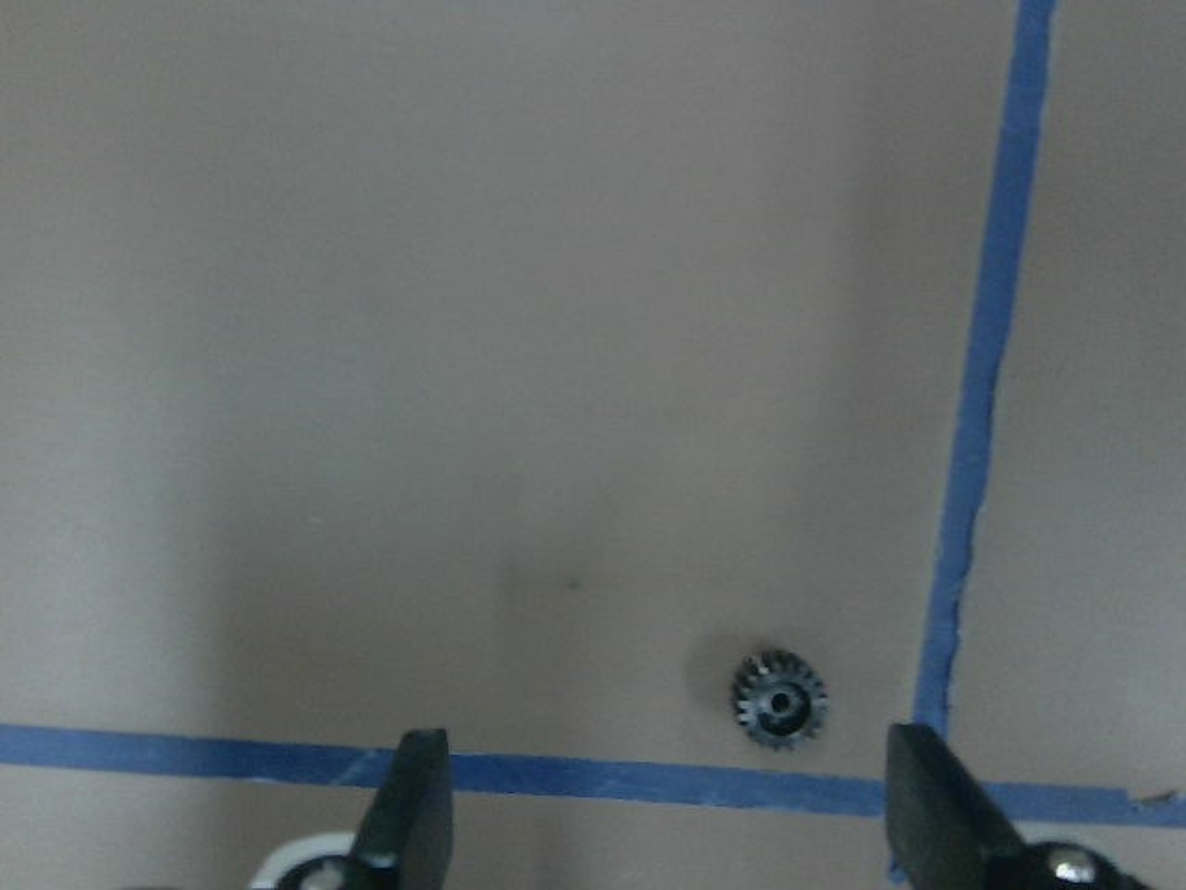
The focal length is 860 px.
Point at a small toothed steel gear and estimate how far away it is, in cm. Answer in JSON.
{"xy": [781, 696], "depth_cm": 21.0}
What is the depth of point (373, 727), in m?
0.207
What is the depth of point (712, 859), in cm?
21.4
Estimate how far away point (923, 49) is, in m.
0.201
